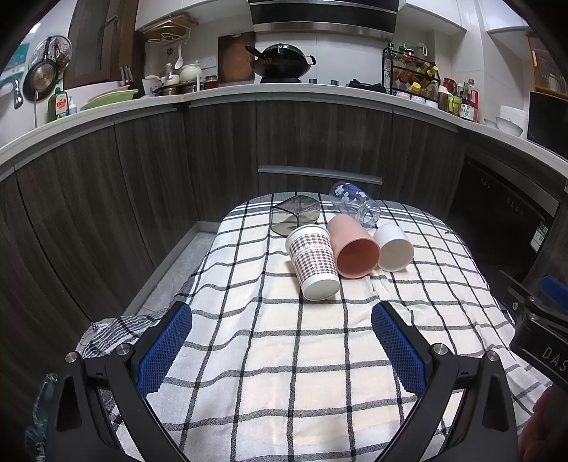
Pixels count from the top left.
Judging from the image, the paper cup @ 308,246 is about 4.4in long.
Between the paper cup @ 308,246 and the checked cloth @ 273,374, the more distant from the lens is the paper cup.
